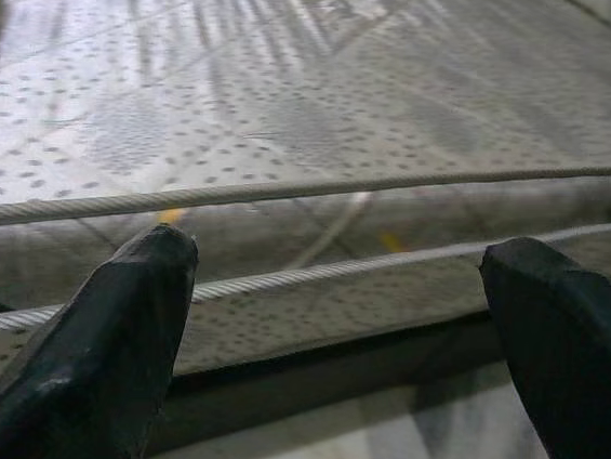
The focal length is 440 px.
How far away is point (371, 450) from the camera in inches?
25.61

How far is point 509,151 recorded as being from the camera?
457 mm

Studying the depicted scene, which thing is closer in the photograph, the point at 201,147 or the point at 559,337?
the point at 559,337

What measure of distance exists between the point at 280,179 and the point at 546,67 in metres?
0.520

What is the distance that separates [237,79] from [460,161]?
0.233 m

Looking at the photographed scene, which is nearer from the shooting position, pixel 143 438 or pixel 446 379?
pixel 143 438

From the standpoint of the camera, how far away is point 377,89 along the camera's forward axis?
0.487m

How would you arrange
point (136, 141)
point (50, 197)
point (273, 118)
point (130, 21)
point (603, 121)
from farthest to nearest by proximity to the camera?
point (603, 121) > point (130, 21) > point (273, 118) > point (136, 141) > point (50, 197)

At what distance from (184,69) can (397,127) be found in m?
0.219

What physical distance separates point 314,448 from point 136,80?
53.0 centimetres

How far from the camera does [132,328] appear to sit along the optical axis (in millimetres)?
66

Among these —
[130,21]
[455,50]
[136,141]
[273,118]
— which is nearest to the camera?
[136,141]

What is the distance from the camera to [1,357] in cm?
31.7

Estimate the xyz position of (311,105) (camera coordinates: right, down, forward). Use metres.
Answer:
(0.006, -0.122, 0.436)

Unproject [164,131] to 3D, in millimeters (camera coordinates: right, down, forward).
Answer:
(-115, -80, 361)

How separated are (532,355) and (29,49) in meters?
0.478

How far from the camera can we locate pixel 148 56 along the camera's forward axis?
1.440ft

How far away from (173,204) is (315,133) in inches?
6.11

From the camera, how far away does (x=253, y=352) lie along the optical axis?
0.443 m

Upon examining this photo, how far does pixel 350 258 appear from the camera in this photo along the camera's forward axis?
379 millimetres

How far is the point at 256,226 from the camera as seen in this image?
332 millimetres

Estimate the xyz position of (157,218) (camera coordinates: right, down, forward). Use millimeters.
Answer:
(-102, -8, 303)

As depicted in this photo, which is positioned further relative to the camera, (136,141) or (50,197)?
(136,141)
